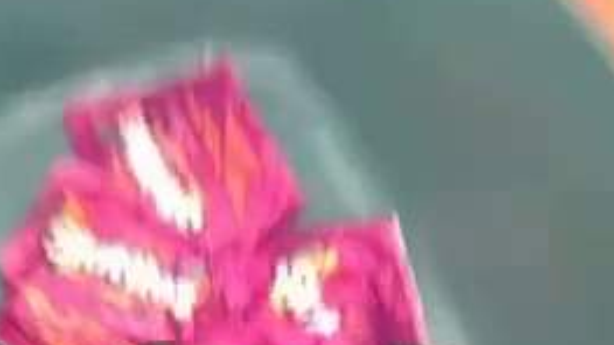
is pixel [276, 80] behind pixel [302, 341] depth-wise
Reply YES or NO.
YES.

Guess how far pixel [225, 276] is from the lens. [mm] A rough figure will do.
Approx. 262 millimeters.

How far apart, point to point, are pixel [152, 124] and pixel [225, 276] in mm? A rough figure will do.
Approx. 71 millimeters.

